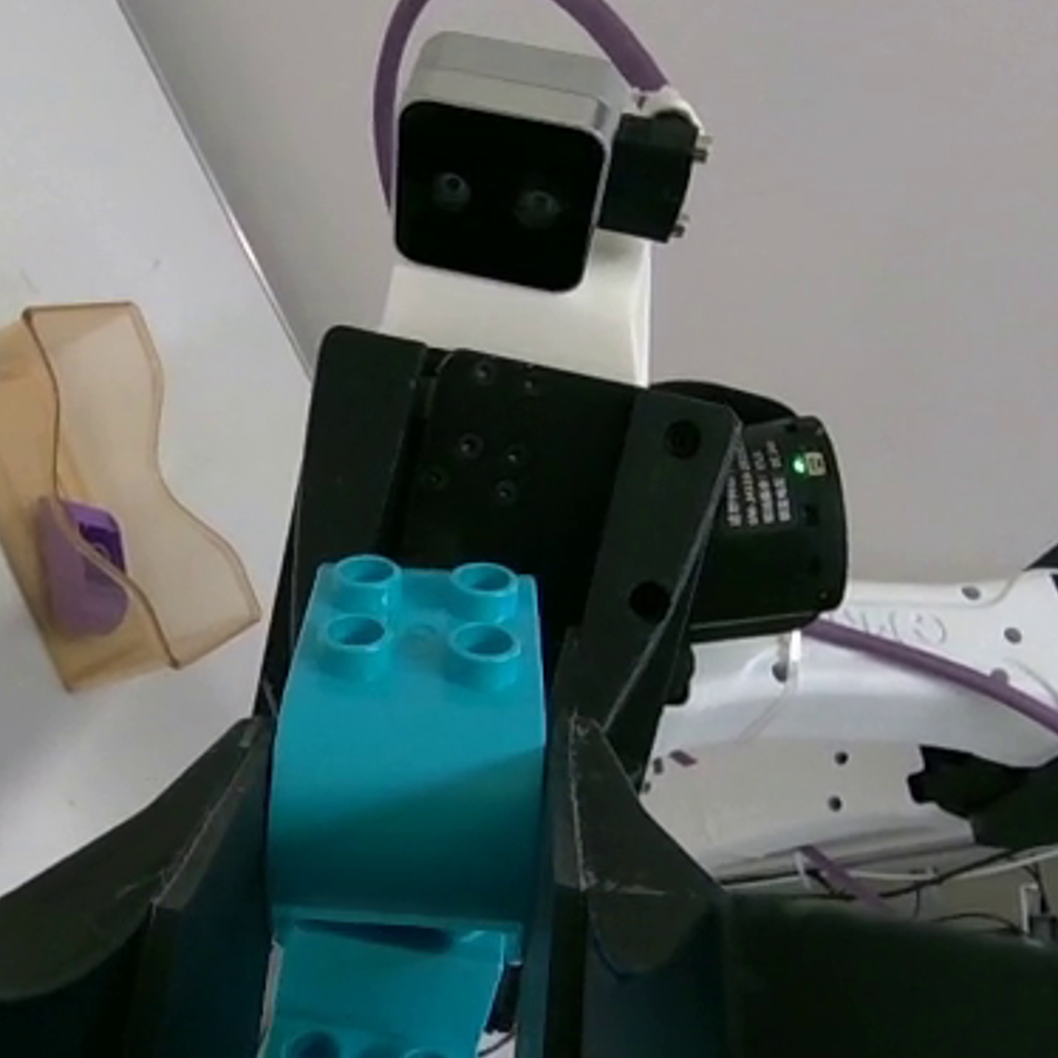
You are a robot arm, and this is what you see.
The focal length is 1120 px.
1. Would the lens need a longer focus distance for the purple lego @ (89, 603) than for the cyan lego @ (411, 739)?
yes
2. If you cut the picture in two and binned the half without the purple lego @ (89, 603), which half, right or left, did you bin?
right
3. If a tracker's offset is estimated x minus true x (rightward positive), and it put the estimate on the purple lego @ (89, 603) when the truth was the cyan lego @ (411, 739), is the offset positive or negative?
negative
